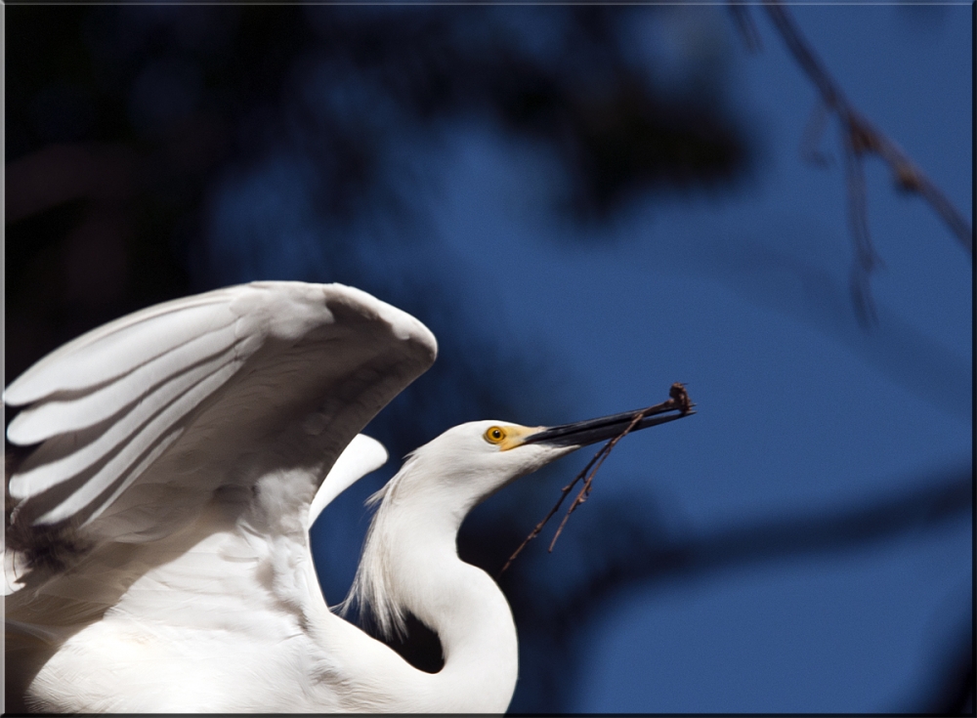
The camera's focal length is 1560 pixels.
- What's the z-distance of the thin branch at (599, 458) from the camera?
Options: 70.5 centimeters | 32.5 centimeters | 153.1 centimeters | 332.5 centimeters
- 70.5 centimeters
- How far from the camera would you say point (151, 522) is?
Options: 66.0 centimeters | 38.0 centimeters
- 66.0 centimeters
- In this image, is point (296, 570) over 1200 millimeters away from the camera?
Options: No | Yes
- No
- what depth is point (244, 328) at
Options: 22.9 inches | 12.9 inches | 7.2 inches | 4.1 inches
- 22.9 inches
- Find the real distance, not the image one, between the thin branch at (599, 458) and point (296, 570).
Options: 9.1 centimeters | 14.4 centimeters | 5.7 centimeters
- 14.4 centimeters
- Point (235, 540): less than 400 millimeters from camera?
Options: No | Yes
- No
